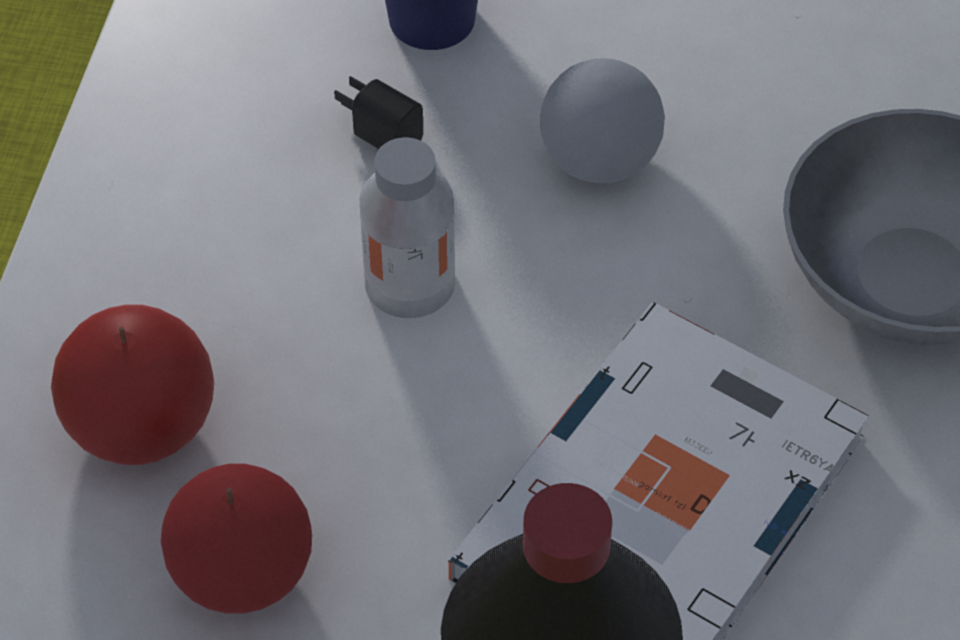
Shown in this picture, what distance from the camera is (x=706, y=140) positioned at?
1.309 metres

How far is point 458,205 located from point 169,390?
0.221m

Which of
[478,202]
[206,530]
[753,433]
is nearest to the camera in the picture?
[206,530]

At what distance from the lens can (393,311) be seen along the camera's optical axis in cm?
123.5

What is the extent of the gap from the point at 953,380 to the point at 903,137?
138mm

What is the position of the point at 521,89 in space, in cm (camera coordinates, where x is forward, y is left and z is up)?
(133.1, -2.3, 12.9)

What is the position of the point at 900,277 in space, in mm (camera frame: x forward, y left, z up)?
(1248, -220, 22)

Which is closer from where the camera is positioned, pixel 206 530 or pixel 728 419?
pixel 206 530

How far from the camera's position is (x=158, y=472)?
3.876ft

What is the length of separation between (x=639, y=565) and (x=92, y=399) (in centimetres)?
37.2

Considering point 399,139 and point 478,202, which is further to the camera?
point 478,202

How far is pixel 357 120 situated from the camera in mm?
1291

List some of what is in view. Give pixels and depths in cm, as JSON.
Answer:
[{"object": "bottle", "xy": [407, 231], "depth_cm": 118.1}, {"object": "book", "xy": [688, 464], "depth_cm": 116.1}]

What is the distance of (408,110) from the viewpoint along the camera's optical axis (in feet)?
4.188

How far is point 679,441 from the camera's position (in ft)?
3.835

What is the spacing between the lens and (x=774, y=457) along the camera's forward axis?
1163 mm

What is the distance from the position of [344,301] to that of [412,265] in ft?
0.193

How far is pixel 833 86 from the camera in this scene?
1332mm
